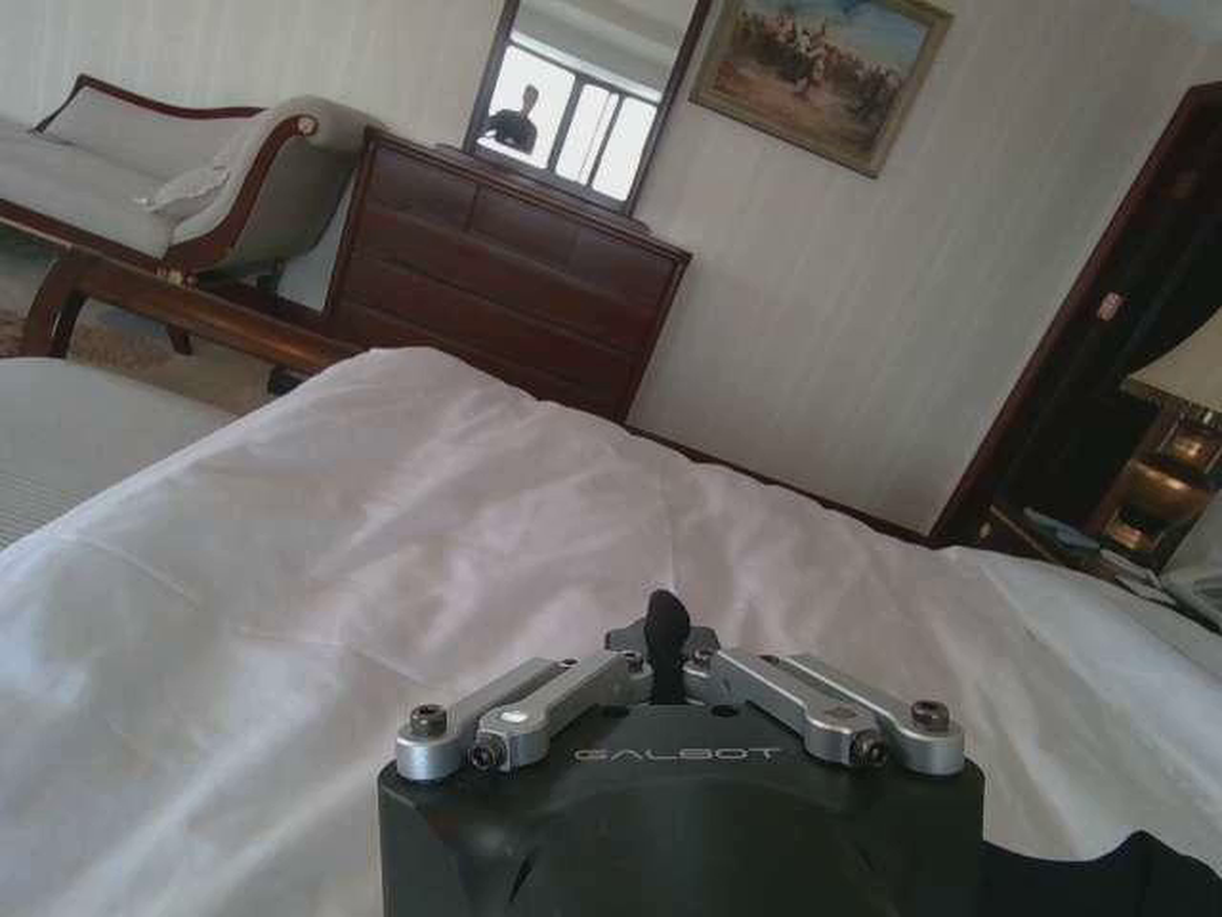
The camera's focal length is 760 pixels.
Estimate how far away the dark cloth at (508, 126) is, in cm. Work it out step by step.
Real size ≈ 18.6 cm
Opposite edges: (489, 119), (535, 137)
Apparent size = √((535 - 489)² + (137 - 119)²) = 49 px
Depth = focal length · real size / apparent size = 760 · 18.6 / 49 = 288.5 cm
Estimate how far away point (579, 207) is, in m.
2.61
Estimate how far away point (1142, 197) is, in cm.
286.9
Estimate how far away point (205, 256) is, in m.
2.33
